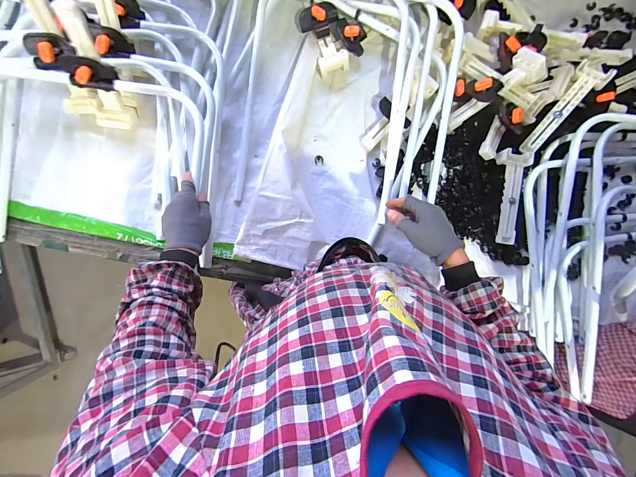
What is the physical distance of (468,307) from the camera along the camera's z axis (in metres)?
0.403

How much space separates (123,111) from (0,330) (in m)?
1.355

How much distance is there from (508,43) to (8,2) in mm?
1026

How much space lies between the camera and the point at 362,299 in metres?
0.246

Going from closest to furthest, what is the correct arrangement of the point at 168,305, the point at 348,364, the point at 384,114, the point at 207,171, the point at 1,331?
the point at 348,364, the point at 168,305, the point at 207,171, the point at 384,114, the point at 1,331

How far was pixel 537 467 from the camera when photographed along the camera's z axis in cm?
15.8

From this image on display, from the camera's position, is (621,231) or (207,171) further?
(621,231)

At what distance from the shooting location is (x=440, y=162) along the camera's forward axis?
0.617 m

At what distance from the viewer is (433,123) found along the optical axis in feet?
2.100

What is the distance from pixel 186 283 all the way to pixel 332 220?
318 mm

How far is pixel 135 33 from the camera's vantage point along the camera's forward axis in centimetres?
54.8

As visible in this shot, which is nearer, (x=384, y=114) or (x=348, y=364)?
(x=348, y=364)

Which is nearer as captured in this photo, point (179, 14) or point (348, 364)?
point (348, 364)

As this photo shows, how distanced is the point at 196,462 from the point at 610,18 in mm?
1124

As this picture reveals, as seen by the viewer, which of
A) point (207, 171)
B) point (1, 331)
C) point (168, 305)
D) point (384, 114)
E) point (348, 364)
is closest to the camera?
point (348, 364)

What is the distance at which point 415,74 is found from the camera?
2.033 ft

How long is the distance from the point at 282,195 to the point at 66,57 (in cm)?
44.9

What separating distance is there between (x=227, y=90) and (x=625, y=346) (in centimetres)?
95.1

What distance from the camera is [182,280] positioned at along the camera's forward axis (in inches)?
17.32

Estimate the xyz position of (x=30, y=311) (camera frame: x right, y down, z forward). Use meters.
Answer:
(-1.193, 0.303, 1.219)

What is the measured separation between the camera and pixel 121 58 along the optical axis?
0.528 m

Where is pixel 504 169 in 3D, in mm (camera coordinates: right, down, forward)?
(401, -149, 629)

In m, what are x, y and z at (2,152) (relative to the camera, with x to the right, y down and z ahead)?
(-0.624, -0.171, 0.582)
